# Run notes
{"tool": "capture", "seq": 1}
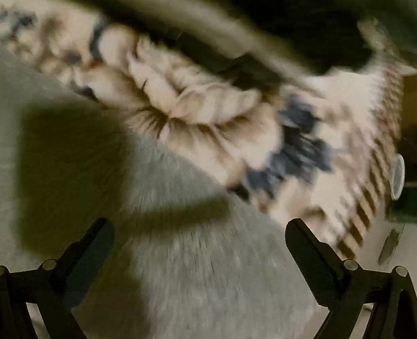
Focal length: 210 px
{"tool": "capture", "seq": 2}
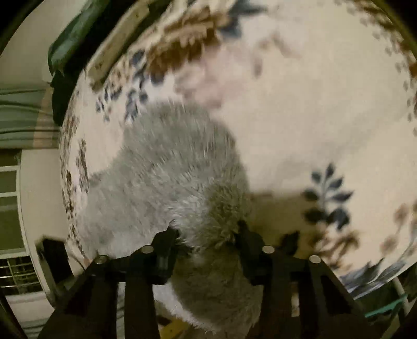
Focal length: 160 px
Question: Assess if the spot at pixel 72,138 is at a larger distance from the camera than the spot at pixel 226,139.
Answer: Yes

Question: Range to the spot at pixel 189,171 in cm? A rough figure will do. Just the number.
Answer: 14

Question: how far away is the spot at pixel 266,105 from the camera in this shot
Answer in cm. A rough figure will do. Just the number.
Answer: 11

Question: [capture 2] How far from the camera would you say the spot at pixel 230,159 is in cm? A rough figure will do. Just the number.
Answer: 13

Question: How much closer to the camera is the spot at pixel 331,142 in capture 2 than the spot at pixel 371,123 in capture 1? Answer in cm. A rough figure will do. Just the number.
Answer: 17

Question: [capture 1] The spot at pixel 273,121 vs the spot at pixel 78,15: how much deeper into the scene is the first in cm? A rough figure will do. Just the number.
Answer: 7

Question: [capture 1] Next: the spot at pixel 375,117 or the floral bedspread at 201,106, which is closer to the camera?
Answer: floral bedspread at 201,106

